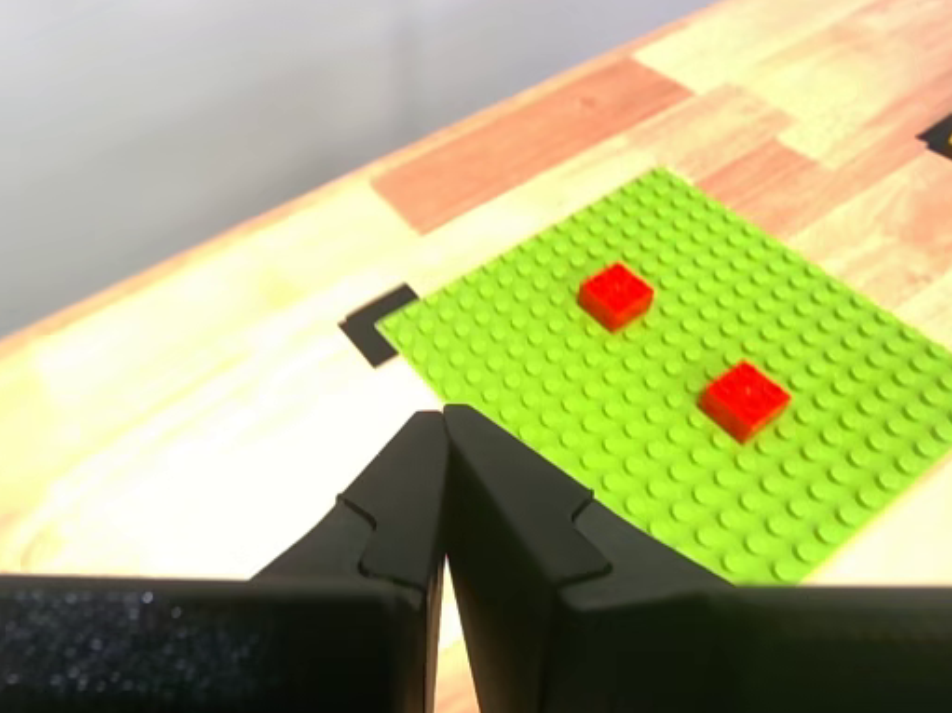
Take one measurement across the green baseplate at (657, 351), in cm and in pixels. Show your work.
Physical span ≈ 25.5 cm
Endpoints: (503, 253), (889, 499)
Span in pixels = √((889 − 503)² + (499 − 253)²) = 458 px
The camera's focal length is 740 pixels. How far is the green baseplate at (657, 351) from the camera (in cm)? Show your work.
Depth = focal length × physical span ÷ span in pixels = 740 × 25.5 ÷ 458 = 41.2 cm
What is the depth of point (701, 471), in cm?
38.5
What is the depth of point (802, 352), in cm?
42.7
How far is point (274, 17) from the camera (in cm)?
103.6
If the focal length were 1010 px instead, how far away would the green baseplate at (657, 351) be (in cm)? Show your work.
Depth = focal length × physical span ÷ span in pixels = 1010 × 25.5 ÷ 458 = 56.2 cm
